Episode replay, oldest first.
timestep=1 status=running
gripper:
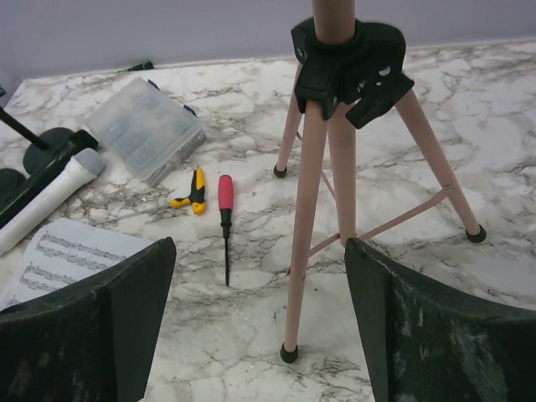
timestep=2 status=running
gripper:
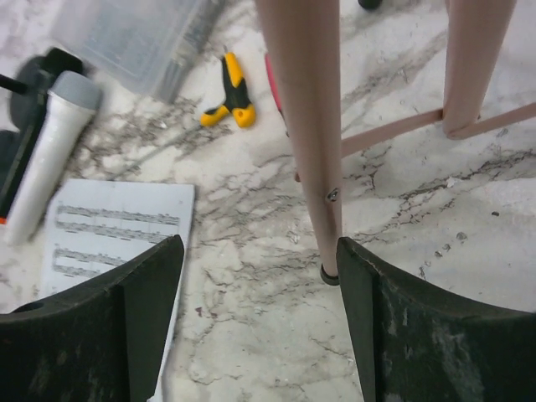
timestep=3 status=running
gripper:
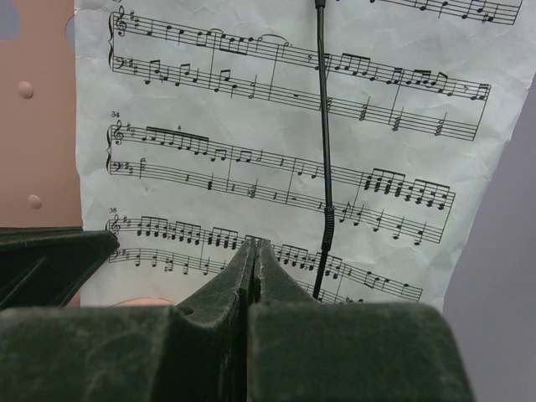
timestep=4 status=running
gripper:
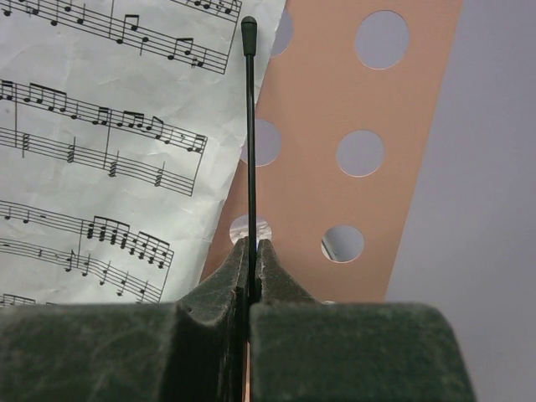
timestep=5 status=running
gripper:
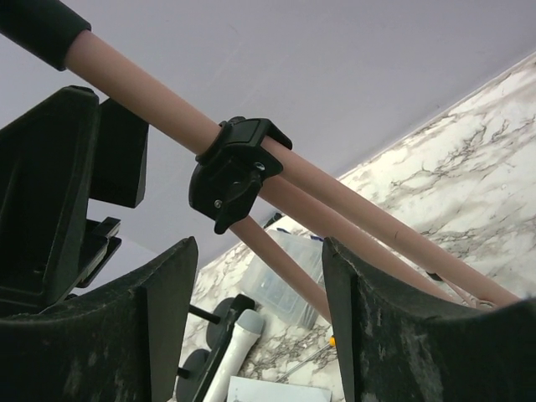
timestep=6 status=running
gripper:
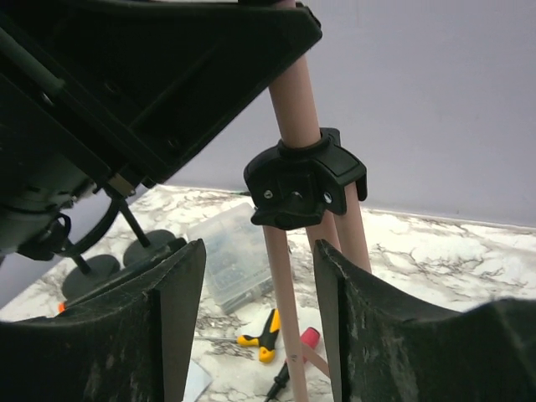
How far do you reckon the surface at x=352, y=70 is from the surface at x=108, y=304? 50.2 cm
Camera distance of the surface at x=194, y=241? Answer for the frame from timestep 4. 17.0 cm
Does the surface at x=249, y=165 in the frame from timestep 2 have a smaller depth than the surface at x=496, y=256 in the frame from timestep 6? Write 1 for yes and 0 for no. 1
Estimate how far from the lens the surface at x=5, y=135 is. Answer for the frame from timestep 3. 18.1 cm
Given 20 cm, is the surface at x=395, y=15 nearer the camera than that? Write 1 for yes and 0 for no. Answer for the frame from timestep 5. 0
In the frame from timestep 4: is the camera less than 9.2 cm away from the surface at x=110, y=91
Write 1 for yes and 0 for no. 0
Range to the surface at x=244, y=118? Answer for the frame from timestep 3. 16.7 cm
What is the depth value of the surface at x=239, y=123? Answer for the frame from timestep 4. 15.5 cm
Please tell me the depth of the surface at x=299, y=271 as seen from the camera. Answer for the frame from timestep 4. 17.6 cm
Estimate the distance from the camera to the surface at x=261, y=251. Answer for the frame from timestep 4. 12.5 cm
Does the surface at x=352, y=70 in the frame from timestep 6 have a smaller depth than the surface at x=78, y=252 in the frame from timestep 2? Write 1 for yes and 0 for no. 0
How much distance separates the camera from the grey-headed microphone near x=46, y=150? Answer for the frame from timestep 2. 38.8 cm
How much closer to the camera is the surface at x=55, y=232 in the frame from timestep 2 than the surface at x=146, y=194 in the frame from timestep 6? 48.4 cm
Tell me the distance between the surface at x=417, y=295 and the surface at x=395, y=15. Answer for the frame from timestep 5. 48.3 cm
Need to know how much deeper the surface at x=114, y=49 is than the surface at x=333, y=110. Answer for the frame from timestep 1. 51.2 cm
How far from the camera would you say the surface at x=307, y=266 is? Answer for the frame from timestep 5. 52.7 cm
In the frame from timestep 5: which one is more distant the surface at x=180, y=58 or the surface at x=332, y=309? the surface at x=180, y=58
